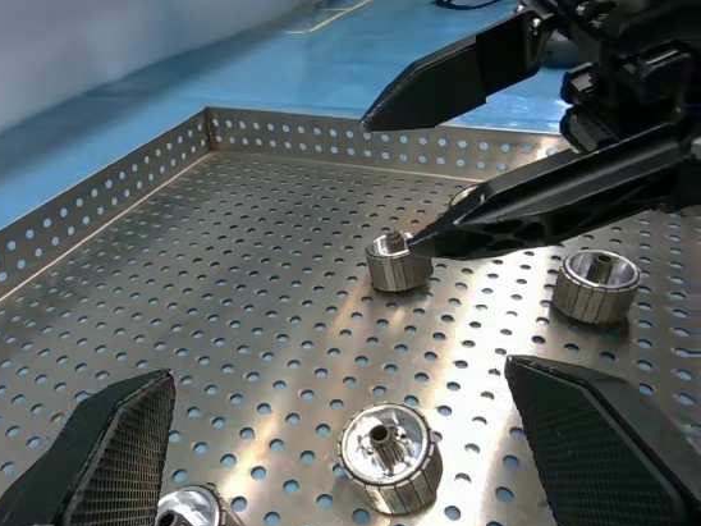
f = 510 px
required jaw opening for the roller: 3.3 centimetres.
